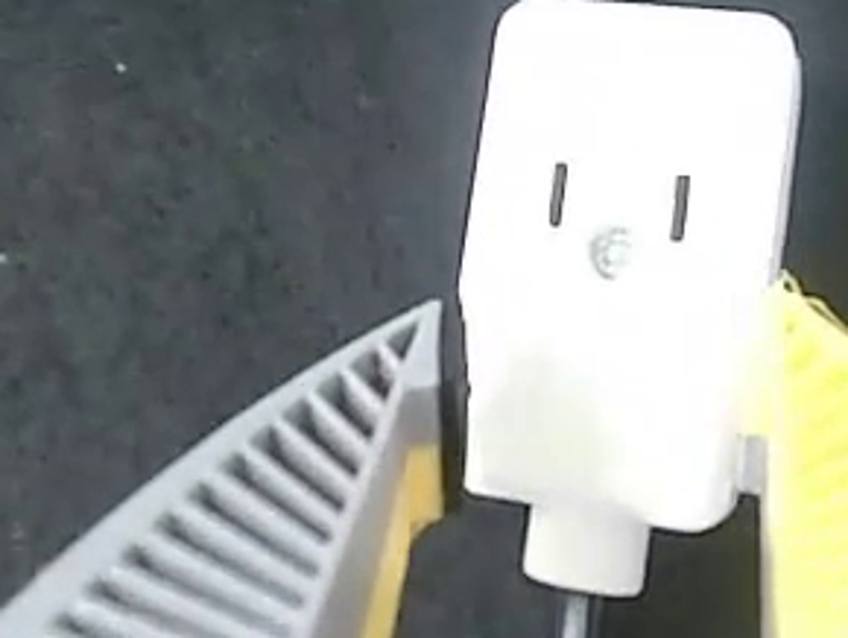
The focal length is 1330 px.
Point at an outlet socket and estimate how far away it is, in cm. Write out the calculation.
Pixel: (621, 182)
Opposite edges: (572, 589), (658, 7)
Size in the image = sqrt((658 - 572)^2 + (589 - 7)^2) = 588 px
True size ≈ 5.6 cm
Depth = focal length * true size / size in the image = 1330 * 5.6 / 588 = 12.7 cm
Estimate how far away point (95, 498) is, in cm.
15.8
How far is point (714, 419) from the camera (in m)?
0.12
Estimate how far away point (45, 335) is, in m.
0.16
